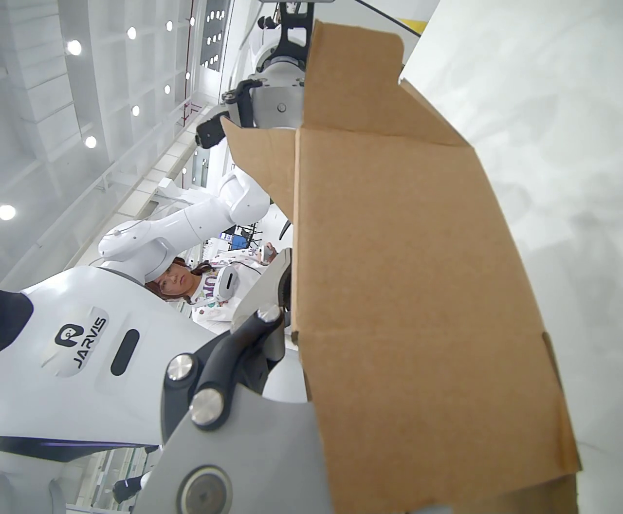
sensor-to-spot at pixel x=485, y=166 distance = 27.1 cm
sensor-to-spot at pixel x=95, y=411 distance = 28.8 cm
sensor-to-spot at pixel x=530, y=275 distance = 20.4 cm
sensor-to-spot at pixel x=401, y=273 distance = 6.9 cm
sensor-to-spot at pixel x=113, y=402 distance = 30.5 cm
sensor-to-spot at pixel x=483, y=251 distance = 7.4 cm
